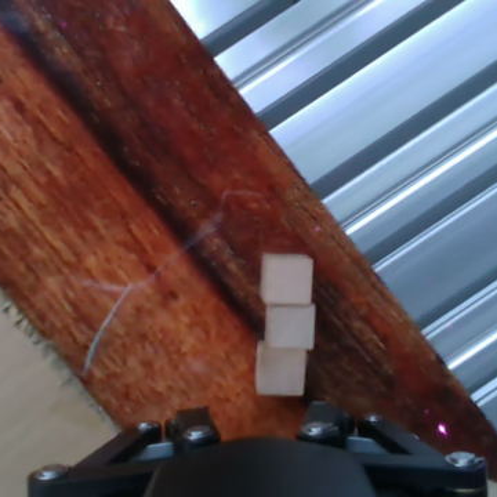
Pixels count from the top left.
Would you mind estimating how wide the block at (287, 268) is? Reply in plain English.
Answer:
Somewhere near 0.022 m.
